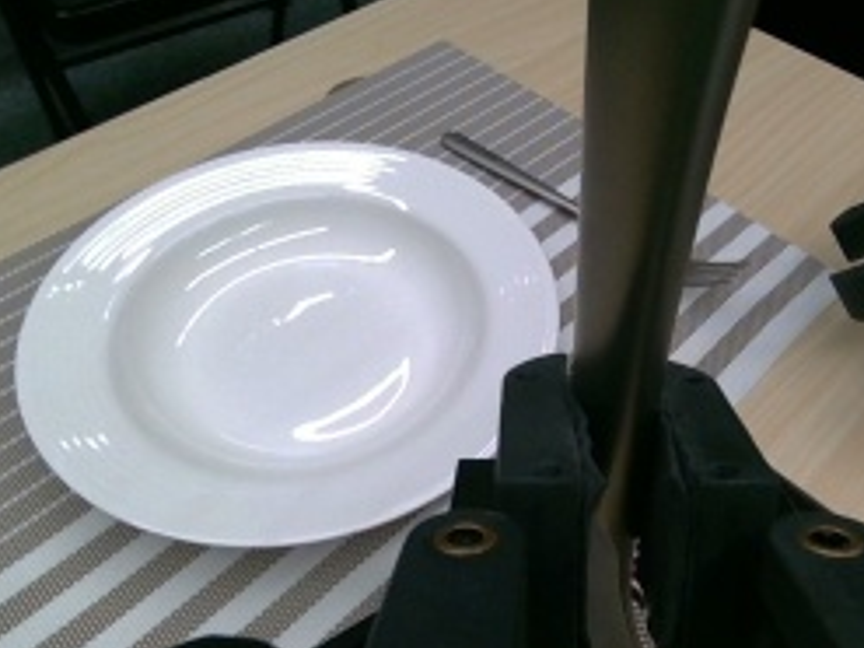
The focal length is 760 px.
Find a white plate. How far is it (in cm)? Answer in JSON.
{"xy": [288, 316], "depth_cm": 33.9}
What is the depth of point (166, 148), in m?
0.42
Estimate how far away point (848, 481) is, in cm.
31.6
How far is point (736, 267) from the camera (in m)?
0.38
